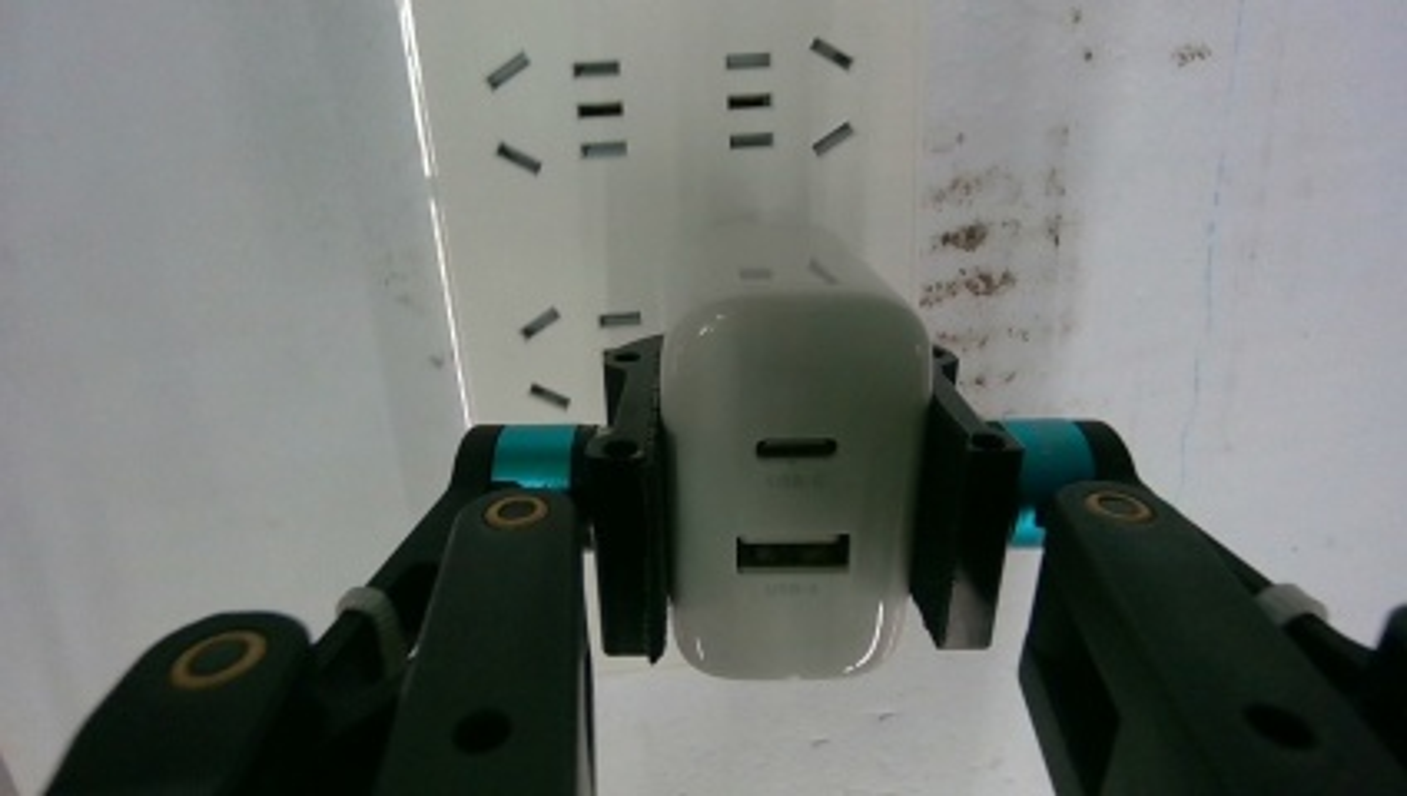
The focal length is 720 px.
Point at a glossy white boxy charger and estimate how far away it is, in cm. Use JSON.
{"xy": [798, 363], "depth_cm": 8.5}
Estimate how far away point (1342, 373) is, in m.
0.18
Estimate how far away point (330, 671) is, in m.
0.06
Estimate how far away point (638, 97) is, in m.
0.12
